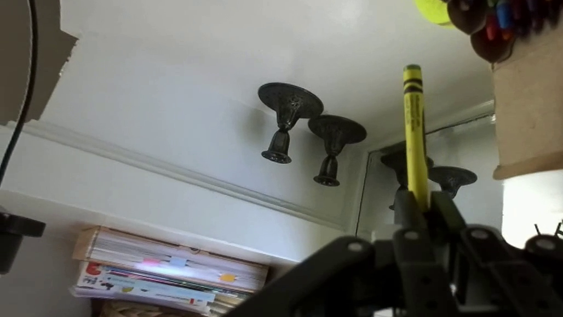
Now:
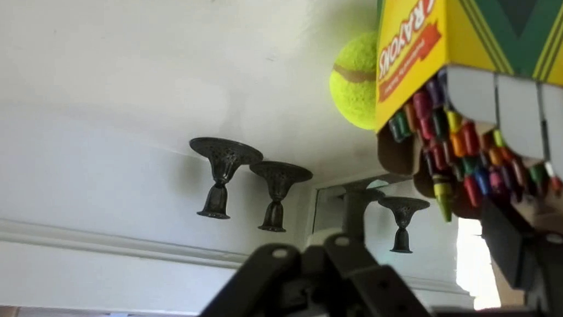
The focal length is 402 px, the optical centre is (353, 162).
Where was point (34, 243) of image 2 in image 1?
[122, 163]
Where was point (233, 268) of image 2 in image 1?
[287, 215]
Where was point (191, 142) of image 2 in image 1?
[261, 89]
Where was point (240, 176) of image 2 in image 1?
[298, 135]
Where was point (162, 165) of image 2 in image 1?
[231, 113]
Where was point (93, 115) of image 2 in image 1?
[179, 56]
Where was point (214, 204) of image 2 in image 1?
[278, 145]
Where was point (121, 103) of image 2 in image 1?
[207, 39]
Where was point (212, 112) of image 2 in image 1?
[287, 48]
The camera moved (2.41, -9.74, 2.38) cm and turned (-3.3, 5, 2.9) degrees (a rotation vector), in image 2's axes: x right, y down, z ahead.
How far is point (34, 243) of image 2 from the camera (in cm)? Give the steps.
Same point in image 1: (122, 163)
Lens distortion: small
With the camera's turn undone = (122, 163) rotated by (3.3, -5, -2.9) degrees = (72, 153)
Shift in y = 153 − 243 = -90 px
Pixels from centre = 153 − 162 = -9 px
Depth = (focal length × move down − pixels from centre × move ahead) / shift = (402 × (-9.74) − (-9) × 2.38) / (-90) = (-3915.48 − (-21.42)) / (-90) = -3894.06 / (-90) = 43.3 cm
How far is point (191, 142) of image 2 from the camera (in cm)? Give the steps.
Same point in image 1: (261, 89)
Lens distortion: small
With the camera's turn undone = (261, 89) rotated by (3.3, -5, -2.9) degrees = (218, 69)
Shift in y = 69 − 142 = -73 px
Pixels from centre = 69 − 162 = -93 px
Depth = (focal length × move down − pixels from centre × move ahead) / shift = (402 × (-9.74) − (-93) × 2.38) / (-73) = (-3915.48 − (-221.34)) / (-73) = -3694.14 / (-73) = 50.6 cm
